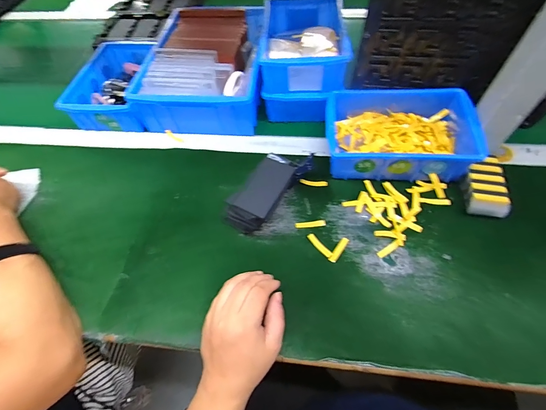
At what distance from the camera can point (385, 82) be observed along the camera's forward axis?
1.408 ft

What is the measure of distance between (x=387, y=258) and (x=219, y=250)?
216 millimetres

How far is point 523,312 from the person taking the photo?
0.325m

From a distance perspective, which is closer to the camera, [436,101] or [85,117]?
[436,101]

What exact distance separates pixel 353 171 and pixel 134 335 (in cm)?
34.9

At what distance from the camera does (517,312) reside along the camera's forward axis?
32.5cm

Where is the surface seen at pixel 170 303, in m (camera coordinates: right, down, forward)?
(-0.122, 0.118, 0.344)

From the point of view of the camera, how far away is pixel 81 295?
36.3 cm

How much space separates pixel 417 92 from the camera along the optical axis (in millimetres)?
425

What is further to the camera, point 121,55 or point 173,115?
point 121,55

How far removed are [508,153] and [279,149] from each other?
13.59 inches

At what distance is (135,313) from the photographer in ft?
1.128

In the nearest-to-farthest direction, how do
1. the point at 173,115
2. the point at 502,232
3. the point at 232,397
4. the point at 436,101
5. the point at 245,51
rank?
the point at 232,397, the point at 502,232, the point at 436,101, the point at 173,115, the point at 245,51

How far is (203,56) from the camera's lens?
49.0 cm

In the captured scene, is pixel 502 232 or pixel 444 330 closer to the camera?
pixel 444 330

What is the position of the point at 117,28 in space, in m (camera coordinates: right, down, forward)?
(-0.371, -0.421, 0.688)

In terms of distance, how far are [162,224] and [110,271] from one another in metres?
0.088

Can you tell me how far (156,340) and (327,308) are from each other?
200 mm

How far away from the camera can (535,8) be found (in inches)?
11.85

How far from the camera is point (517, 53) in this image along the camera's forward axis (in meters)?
0.324

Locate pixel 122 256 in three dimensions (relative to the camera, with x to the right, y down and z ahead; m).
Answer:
(-0.200, 0.068, 0.384)

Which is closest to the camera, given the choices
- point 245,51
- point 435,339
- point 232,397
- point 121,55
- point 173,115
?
point 232,397
